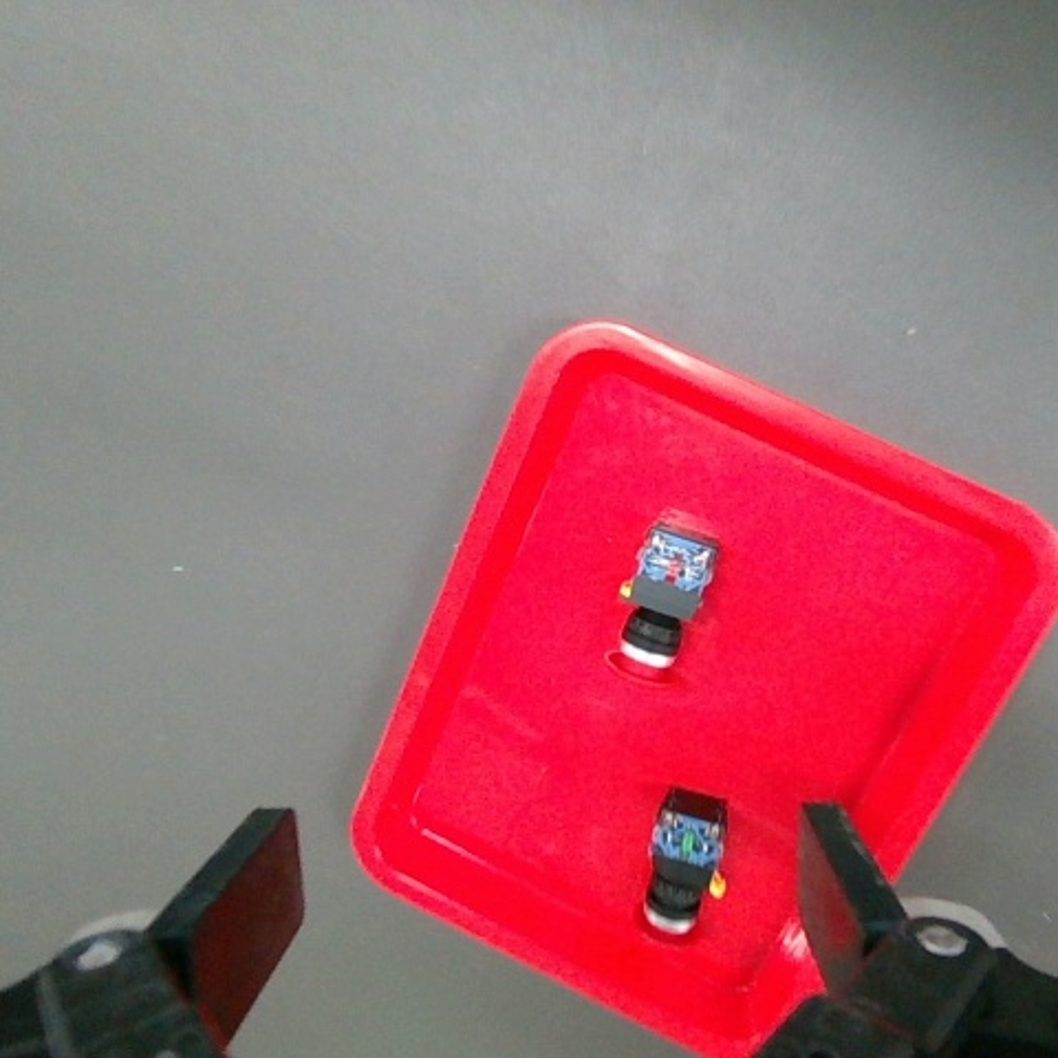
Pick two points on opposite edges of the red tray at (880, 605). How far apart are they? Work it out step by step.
Actual span ≈ 26.5 cm
Edge pixels: (443, 585), (933, 812)
Apparent span = sqrt((933 - 443)^2 + (812 - 585)^2) = 540 px
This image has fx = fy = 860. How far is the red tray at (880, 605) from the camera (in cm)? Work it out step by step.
Distance = focal length * actual span / apparent span = 860 * 26.5 / 540 = 42.2 cm
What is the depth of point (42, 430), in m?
0.488
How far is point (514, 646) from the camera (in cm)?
46.1
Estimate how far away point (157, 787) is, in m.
0.524
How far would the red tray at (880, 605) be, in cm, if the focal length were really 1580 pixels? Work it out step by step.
Distance = focal length * actual span / apparent span = 1580 * 26.5 / 540 = 77.5 cm
